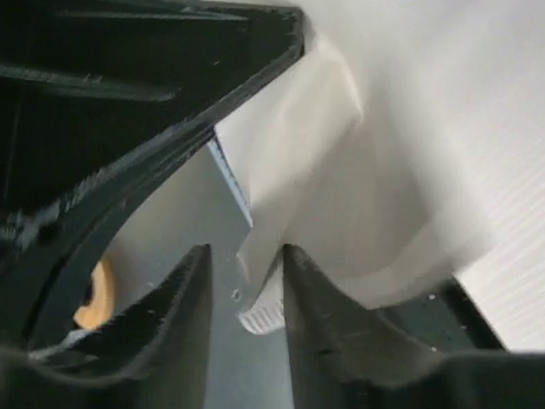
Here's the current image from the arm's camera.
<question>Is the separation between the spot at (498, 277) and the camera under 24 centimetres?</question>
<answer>No</answer>
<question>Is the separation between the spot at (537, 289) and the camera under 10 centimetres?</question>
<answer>No</answer>
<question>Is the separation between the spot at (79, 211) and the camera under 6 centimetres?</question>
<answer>No</answer>
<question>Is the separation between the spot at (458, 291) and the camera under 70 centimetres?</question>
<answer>Yes</answer>
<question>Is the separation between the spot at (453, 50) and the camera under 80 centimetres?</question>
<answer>Yes</answer>
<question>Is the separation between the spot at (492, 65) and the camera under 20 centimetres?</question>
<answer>No</answer>
